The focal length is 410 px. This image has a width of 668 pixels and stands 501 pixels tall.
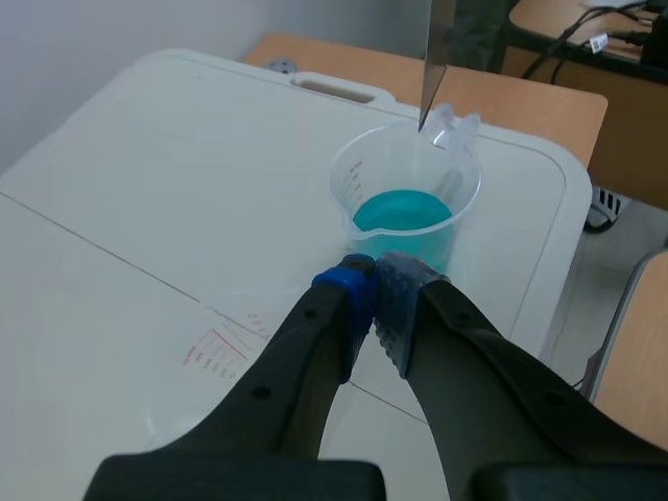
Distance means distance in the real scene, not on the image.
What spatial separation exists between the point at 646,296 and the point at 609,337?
7.1 cm

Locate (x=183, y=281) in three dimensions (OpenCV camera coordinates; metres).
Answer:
(-0.121, 0.018, 0.323)

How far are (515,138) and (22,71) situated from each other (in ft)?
2.034

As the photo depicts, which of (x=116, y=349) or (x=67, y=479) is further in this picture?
(x=116, y=349)

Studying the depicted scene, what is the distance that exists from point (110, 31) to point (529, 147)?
619mm

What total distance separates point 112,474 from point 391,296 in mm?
75

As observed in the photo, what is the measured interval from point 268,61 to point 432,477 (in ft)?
2.952

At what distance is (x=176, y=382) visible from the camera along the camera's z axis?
282 mm

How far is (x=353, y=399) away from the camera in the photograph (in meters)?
0.266

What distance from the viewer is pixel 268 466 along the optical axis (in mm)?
41

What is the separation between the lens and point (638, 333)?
19.17 inches

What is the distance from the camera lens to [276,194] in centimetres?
36.1

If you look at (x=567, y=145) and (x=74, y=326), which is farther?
(x=567, y=145)

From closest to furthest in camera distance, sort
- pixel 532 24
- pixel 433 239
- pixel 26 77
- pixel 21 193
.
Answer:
pixel 433 239, pixel 21 193, pixel 26 77, pixel 532 24

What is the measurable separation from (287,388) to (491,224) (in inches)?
11.88

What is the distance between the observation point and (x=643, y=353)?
0.473 m

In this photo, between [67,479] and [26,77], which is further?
[26,77]

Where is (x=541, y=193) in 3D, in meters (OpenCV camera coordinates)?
(0.171, -0.054, 0.342)

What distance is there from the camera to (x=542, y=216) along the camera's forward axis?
1.081 ft

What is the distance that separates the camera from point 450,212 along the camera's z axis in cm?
31.5

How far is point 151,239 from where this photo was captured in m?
0.348

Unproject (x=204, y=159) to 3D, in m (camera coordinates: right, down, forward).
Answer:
(-0.127, -0.095, 0.393)

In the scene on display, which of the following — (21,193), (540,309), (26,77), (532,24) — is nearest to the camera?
(540,309)
